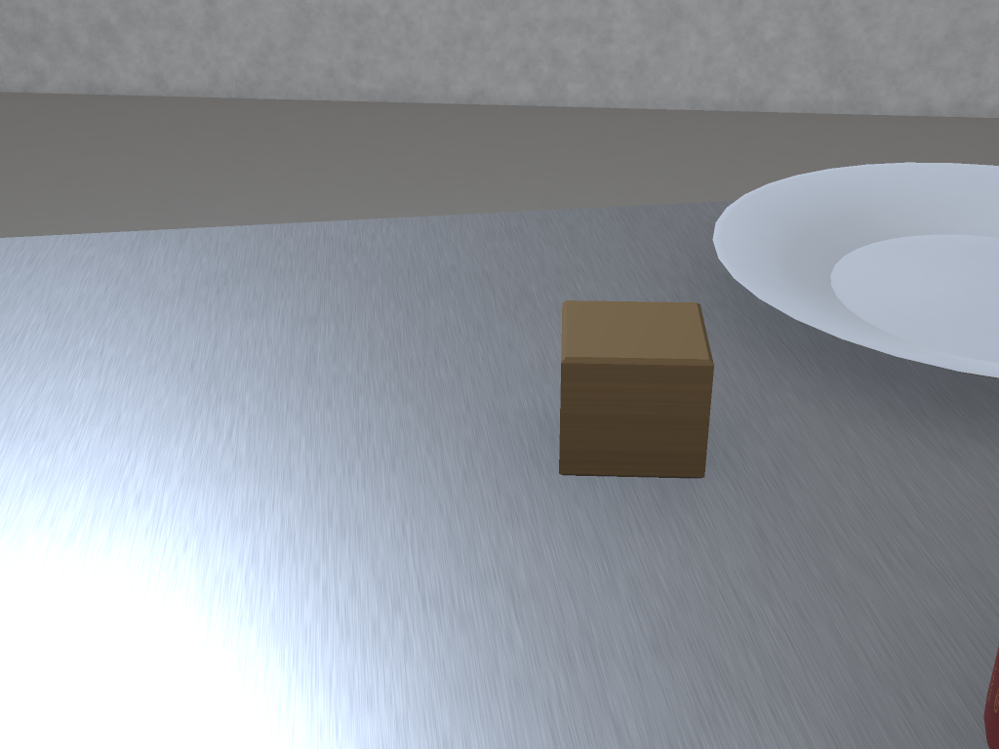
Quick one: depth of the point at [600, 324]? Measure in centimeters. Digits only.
32.2
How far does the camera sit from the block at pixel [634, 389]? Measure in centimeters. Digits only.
30.7
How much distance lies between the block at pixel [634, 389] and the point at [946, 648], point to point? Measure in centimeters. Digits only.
9.6
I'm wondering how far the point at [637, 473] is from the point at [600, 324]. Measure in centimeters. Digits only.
4.1
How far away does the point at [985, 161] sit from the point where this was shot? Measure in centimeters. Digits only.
324.2
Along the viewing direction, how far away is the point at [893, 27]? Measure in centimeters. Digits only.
352.9
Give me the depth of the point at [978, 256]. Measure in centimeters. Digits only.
44.5
